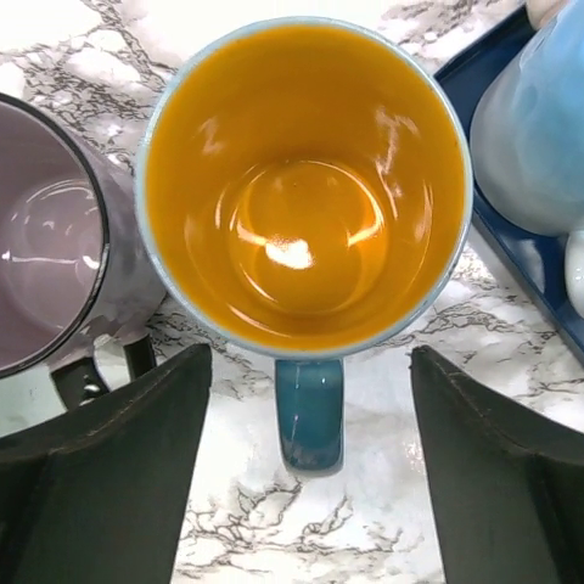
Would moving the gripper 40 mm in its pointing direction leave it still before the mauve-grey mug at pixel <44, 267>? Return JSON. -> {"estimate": true}
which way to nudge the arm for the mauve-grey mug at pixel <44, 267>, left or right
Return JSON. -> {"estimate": "left"}
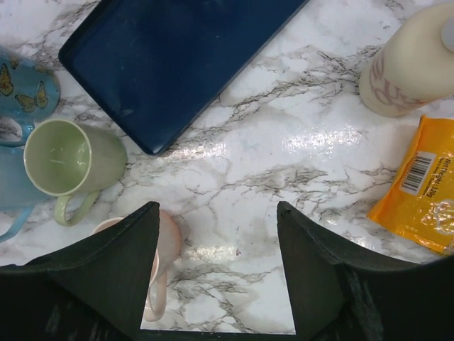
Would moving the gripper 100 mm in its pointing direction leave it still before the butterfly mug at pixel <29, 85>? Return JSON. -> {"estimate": true}
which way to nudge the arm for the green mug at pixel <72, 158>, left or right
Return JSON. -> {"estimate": "left"}
